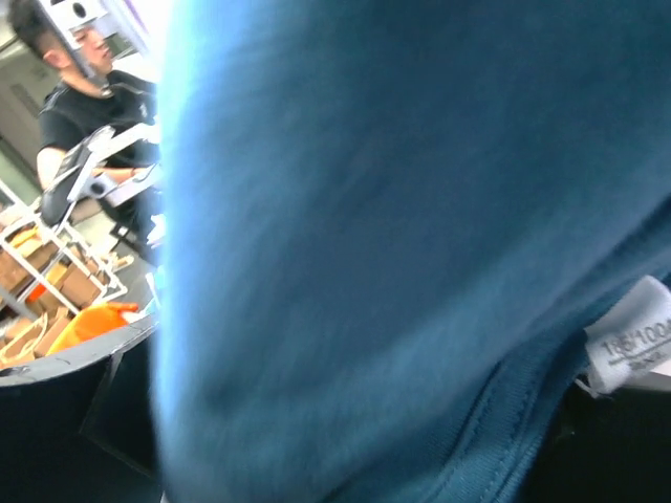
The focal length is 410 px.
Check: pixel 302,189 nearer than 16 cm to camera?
yes

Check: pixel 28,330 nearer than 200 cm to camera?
no

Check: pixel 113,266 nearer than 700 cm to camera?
yes

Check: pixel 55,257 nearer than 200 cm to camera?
no

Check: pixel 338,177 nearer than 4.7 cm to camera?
no

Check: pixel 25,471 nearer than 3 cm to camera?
no

